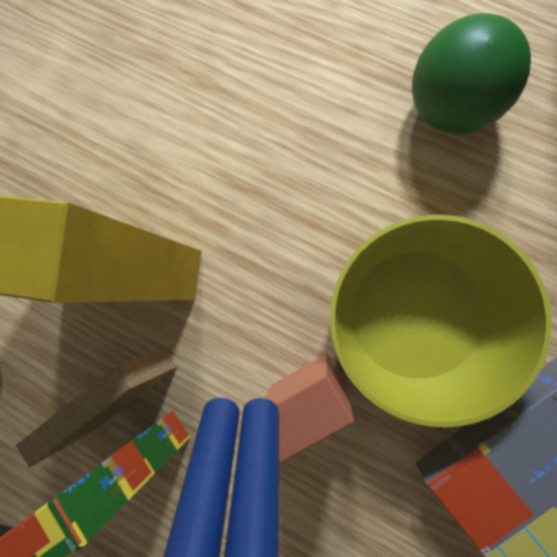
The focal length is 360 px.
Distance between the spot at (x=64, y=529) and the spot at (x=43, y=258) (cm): 10
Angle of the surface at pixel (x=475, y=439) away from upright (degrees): 0
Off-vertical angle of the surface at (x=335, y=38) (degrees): 90
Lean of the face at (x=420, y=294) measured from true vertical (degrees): 90
